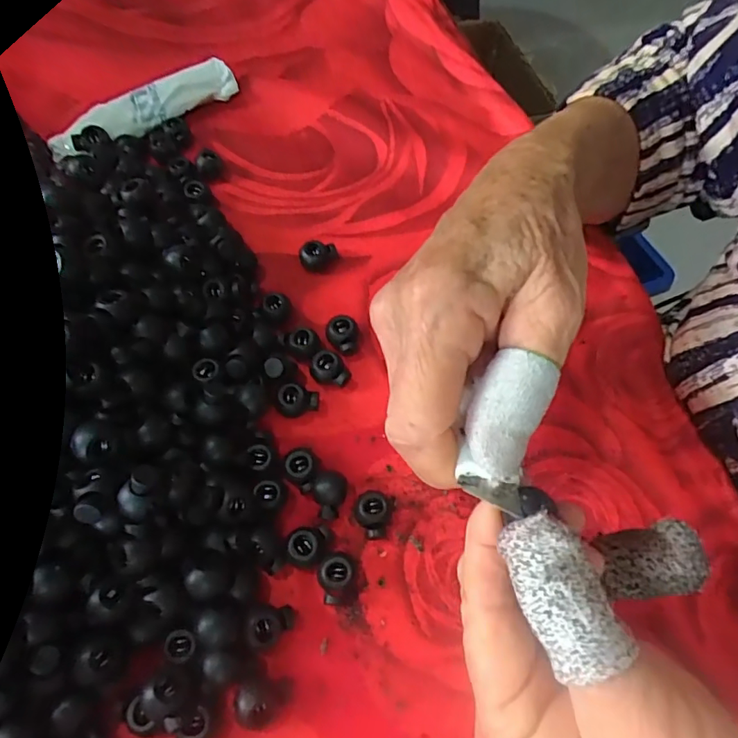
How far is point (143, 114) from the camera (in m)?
0.301
